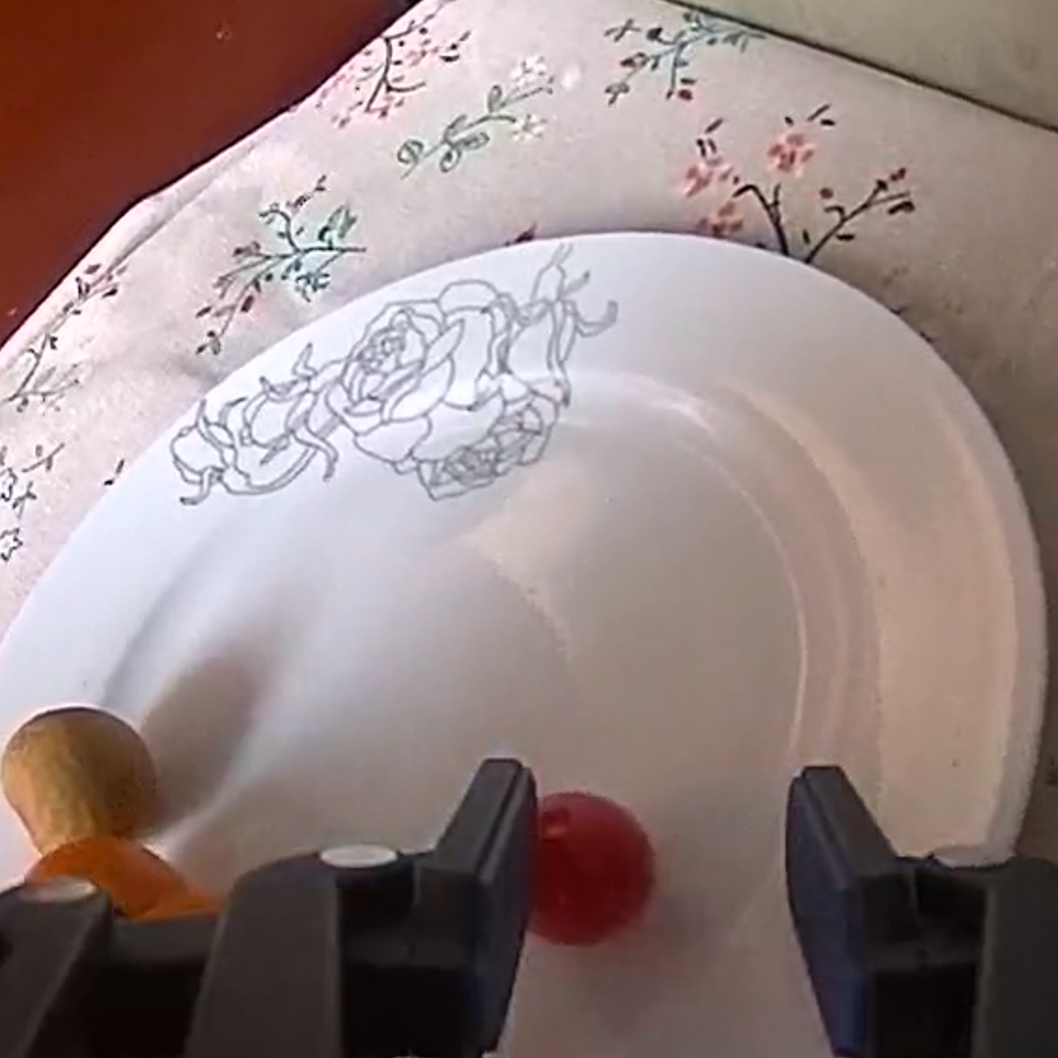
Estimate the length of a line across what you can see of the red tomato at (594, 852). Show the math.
True span ~ 2.1 cm
Opposite edges: (591, 947), (596, 796)
Apparent span = sqrt((596 - 591)**2 + (947 - 796)**2) = 151 px
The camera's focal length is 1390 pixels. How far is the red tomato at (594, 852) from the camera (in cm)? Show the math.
Distance = focal length * true span / apparent span = 1390 * 2.1 / 151 = 19.3 cm
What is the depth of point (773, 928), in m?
0.18
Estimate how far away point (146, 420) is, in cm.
31.3
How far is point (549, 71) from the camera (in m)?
0.33
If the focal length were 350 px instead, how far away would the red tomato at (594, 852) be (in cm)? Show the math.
Distance = focal length * true span / apparent span = 350 * 2.1 / 151 = 4.9 cm
